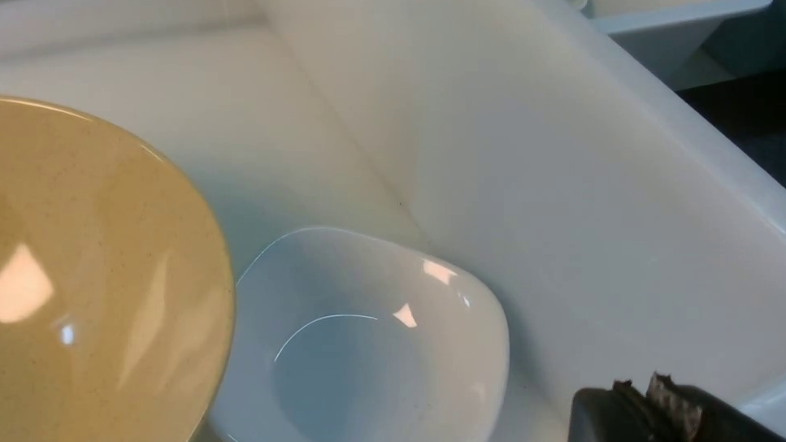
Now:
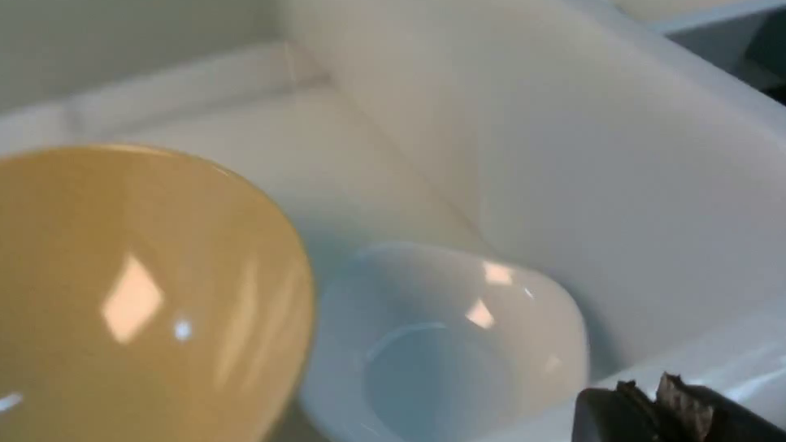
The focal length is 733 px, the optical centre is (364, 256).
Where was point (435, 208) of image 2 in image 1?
[367, 183]
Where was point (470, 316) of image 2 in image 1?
[394, 311]
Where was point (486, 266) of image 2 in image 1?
[416, 261]
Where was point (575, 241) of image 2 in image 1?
[512, 251]
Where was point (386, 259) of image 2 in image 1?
[311, 245]
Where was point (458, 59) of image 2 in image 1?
[408, 35]
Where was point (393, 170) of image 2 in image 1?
[327, 135]
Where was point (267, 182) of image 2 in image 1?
[187, 135]
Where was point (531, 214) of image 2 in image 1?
[468, 213]
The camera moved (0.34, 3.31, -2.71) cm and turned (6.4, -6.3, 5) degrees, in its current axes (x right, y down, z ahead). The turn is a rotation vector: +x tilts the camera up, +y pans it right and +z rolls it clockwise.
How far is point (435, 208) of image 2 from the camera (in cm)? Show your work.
In image 1: (367, 183)
Lens distortion: small
Corrected for the turn = (367, 183) rotated by (-6.4, 6.3, -5) degrees = (445, 261)
Shift in y = 261 − 208 = 53 px
Pixels from centre = 261 − 256 = 5 px
Depth = (focal length × move down − pixels from centre × move ahead) ÷ shift = (733 × 3.31 − 5 × (-2.71)) ÷ 53 = (2426.23 − (-13.55)) ÷ 53 = 2439.78 ÷ 53 = 46.0 cm
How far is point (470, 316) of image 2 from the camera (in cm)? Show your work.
In image 1: (394, 311)
Lens distortion: small
Corrected for the turn = (394, 311) rotated by (-6.4, 6.3, -5) degrees = (485, 389)
Shift in y = 389 − 316 = 73 px
Pixels from centre = 389 − 256 = 133 px
Depth = (focal length × move down − pixels from centre × move ahead) ÷ shift = (733 × 3.31 − 133 × (-2.71)) ÷ 73 = (2426.23 − (-360.43)) ÷ 73 = 2786.66 ÷ 73 = 38.2 cm
